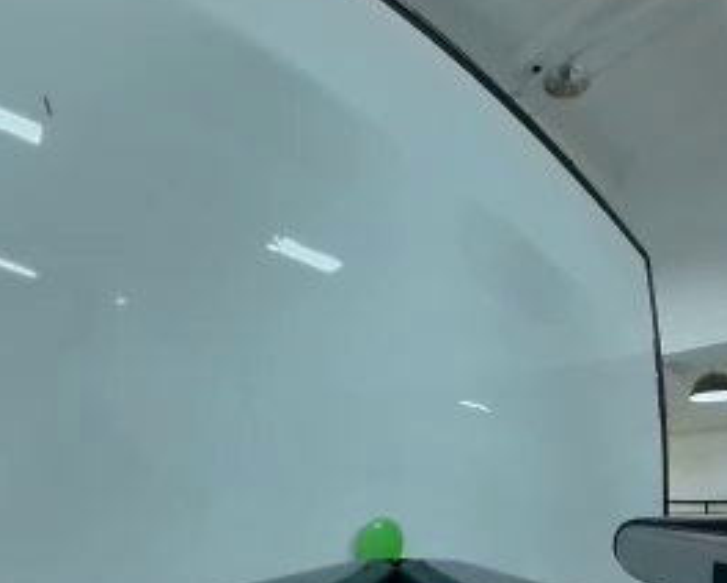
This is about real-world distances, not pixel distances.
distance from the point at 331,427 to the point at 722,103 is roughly 3385 mm
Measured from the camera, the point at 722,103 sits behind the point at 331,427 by 1945 mm.
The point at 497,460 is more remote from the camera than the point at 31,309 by 128 mm.
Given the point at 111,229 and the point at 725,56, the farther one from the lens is the point at 725,56.
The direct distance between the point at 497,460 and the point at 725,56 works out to 3081 mm.
